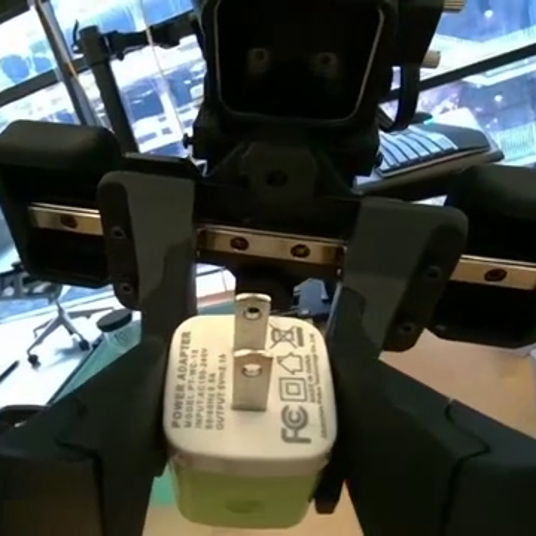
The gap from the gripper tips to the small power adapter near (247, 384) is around 0.02 meters.
